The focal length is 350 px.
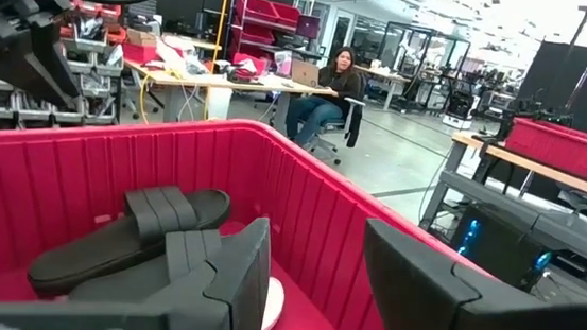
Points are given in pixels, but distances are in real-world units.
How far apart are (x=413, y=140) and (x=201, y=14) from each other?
3.502 metres

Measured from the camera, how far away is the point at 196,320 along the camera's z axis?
43 millimetres

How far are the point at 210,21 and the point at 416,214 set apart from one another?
12.287 ft

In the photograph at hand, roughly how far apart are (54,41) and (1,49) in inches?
2.63

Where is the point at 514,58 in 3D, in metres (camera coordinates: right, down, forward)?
(3.523, -1.695, 5.610)

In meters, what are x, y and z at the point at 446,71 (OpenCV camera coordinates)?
(2.644, -1.617, 6.066)

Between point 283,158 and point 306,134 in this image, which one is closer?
point 283,158

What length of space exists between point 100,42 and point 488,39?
5905 millimetres

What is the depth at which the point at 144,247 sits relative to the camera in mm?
429

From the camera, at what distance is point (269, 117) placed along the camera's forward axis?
12.796 feet

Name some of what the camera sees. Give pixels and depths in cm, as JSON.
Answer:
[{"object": "seated person", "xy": [329, 81], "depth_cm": 346.2}]

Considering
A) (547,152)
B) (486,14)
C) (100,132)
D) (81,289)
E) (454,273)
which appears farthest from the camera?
(486,14)

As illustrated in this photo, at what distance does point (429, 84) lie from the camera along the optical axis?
6283mm

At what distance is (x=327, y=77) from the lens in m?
3.456

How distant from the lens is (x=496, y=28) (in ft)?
18.251

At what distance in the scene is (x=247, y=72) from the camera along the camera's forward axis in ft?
9.005

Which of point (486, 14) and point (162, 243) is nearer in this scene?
point (162, 243)

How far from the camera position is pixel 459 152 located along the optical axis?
8.048 ft
